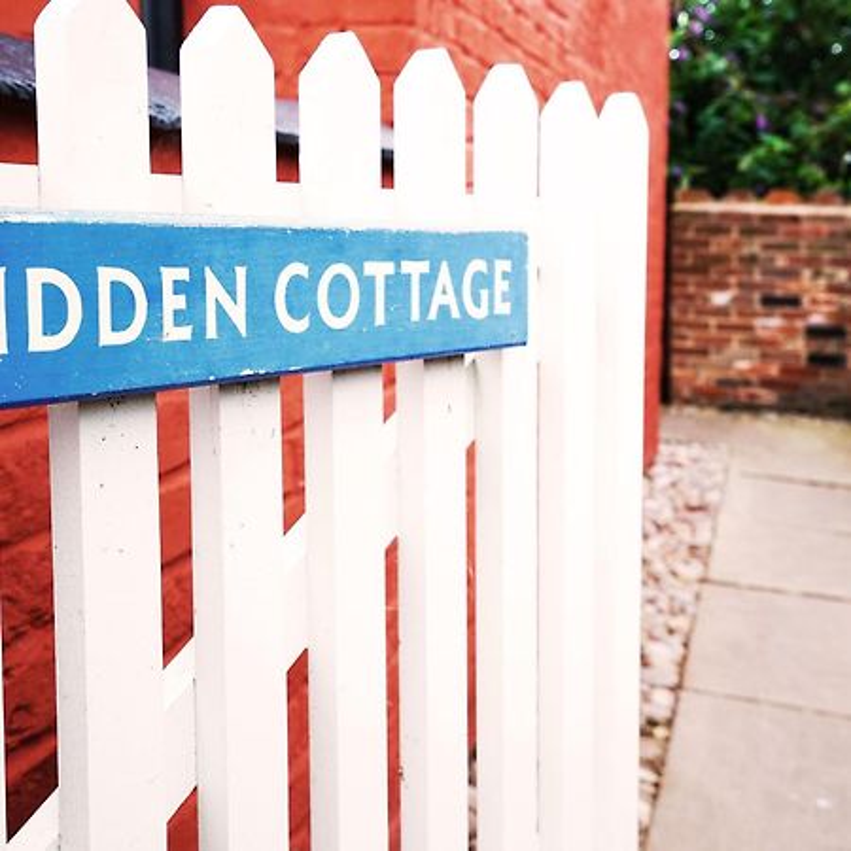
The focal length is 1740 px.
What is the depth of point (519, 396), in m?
1.396
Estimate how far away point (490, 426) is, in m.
1.379
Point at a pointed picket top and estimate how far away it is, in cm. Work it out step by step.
Position in the image: (225, 112)
Edges: (225, 6), (231, 210)
Size in pixels = √((231 − 225)² + (210 − 6)²) = 204 px
True size ≈ 12.5 cm
Distance = focal length × true size ÷ size in pixels = 1740 × 12.5 ÷ 204 = 106.6 cm
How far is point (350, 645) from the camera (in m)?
1.222
